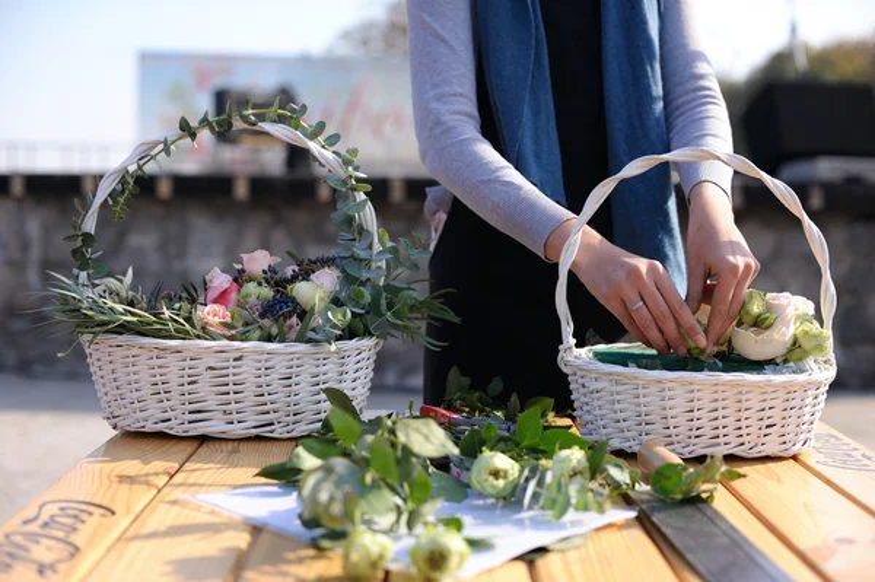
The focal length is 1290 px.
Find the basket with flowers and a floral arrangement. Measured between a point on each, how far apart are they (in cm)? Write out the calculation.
Basket with flowers: pixel (245, 309), depth ≈ 143.6 cm
Floral arrangement: pixel (260, 277), depth ≈ 147.5 cm
Gap in the image plane ≈ 3.8 cm
Depth gap = 147.5 - 143.6 = 3.9 cm
Total distance = sqrt(gap in the image plane^2 + depth gap^2) = sqrt(3.8^2 + 3.9^2) = 5.4 cm
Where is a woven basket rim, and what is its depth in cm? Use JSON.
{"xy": [234, 344], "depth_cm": 136.8}
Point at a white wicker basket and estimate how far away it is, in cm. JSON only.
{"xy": [225, 365], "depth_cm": 138.5}
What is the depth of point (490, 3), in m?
1.67
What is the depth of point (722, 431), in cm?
133.9
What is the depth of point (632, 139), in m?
1.69
